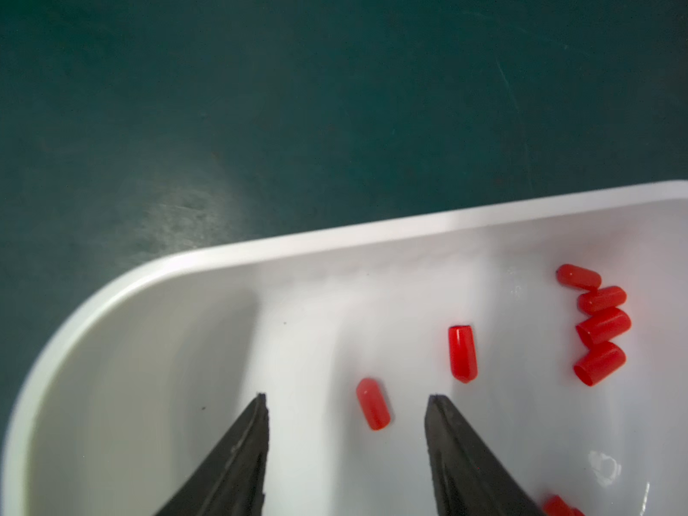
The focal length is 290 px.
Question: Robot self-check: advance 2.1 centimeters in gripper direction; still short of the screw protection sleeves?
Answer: Yes

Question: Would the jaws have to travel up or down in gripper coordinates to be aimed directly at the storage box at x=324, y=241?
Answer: Up

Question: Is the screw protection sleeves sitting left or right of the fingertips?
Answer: Right

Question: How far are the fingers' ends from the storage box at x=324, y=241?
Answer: ~5 centimeters

